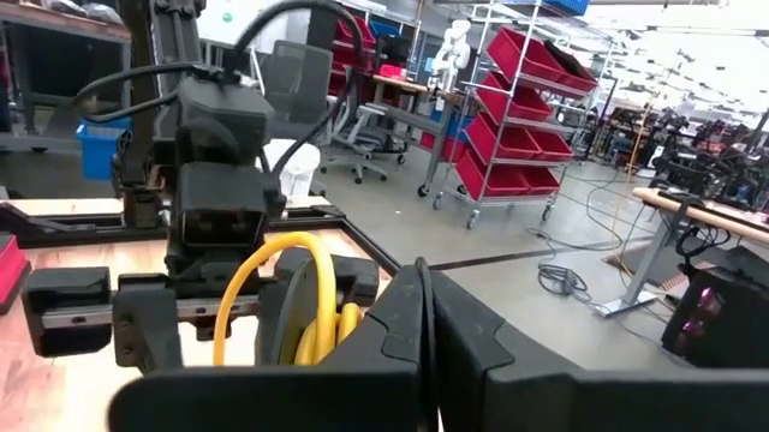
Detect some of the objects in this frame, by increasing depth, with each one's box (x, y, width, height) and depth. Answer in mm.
1. wooden top desk: [632, 187, 137, 57]; 1772 mm
2. white trash bin: [264, 139, 57, 58]; 1877 mm
3. black computer tower: [662, 268, 107, 100]; 1927 mm
4. red plastic bin: [487, 26, 79, 56]; 2939 mm
5. gray office chair: [262, 41, 71, 155]; 3104 mm
6. red plastic bin: [476, 72, 76, 53]; 3137 mm
7. red plastic bin: [466, 112, 75, 51]; 3256 mm
8. red plastic bin: [457, 151, 72, 49]; 3312 mm
9. red plastic bin: [529, 131, 44, 31]; 3523 mm
10. blue bin: [430, 110, 43, 30]; 3547 mm
11. red plastic bin: [518, 167, 42, 29]; 3579 mm
12. red plastic bin: [419, 132, 48, 31]; 3860 mm
13. gray office chair: [320, 68, 68, 116]; 3893 mm
14. blue bin: [369, 20, 31, 18]; 4845 mm

